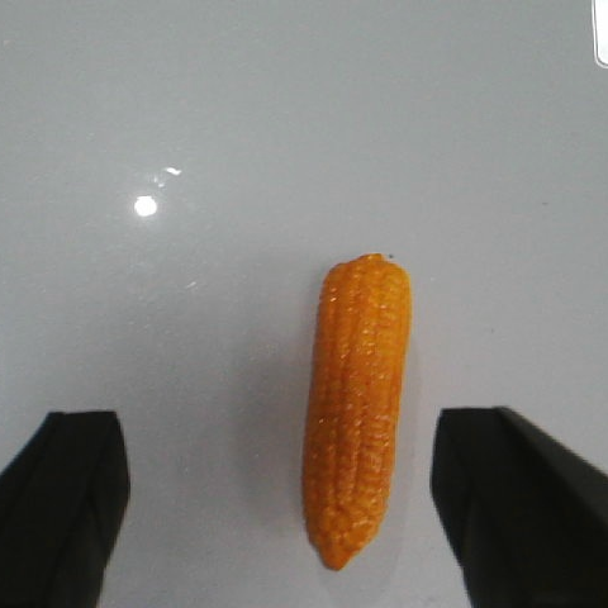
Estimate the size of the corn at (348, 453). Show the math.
True span ≈ 13.9 cm
Edges: (336, 569), (371, 254)
Span in the image = √((371 − 336)² + (569 − 254)²) = 317 px
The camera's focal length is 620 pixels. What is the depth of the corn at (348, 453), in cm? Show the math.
Depth = focal length × true span / span in the image = 620 × 13.9 / 317 = 27.2 cm
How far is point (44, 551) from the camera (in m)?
0.077
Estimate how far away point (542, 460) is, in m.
0.090
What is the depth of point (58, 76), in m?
0.383
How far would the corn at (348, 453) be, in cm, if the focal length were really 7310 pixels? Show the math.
Depth = focal length × true span / span in the image = 7310 × 13.9 / 317 = 320.5 cm
